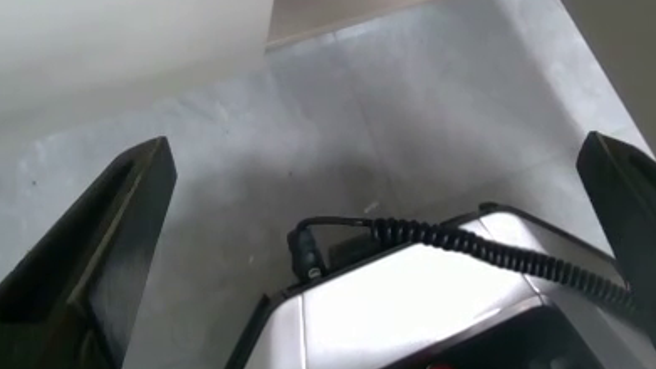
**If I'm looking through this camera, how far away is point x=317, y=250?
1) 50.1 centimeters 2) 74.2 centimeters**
1) 50.1 centimeters

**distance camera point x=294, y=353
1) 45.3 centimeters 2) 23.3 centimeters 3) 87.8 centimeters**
1) 45.3 centimeters

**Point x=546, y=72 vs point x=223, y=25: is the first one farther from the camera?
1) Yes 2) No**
1) Yes

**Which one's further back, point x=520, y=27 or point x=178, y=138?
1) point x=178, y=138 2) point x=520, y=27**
2) point x=520, y=27

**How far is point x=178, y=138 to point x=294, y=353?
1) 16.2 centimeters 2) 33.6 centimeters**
2) 33.6 centimeters

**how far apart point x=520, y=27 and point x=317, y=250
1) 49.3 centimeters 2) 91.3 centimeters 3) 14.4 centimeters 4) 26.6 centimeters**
1) 49.3 centimeters

